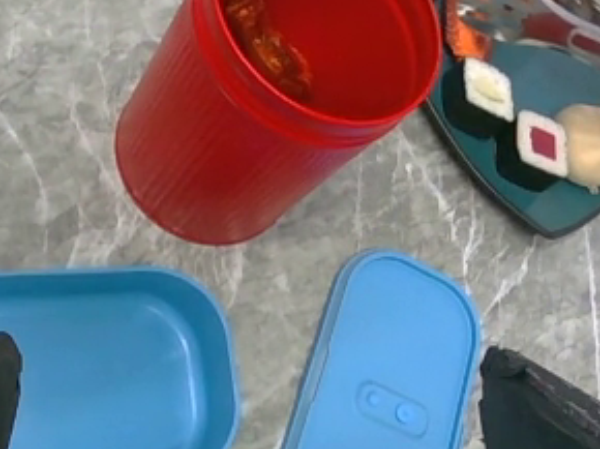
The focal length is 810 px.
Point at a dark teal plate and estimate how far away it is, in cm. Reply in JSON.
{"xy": [551, 79], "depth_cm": 57.8}
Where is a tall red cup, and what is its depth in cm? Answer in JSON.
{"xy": [220, 152], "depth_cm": 35.4}
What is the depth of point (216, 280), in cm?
44.2
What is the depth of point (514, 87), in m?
0.56
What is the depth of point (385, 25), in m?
0.38
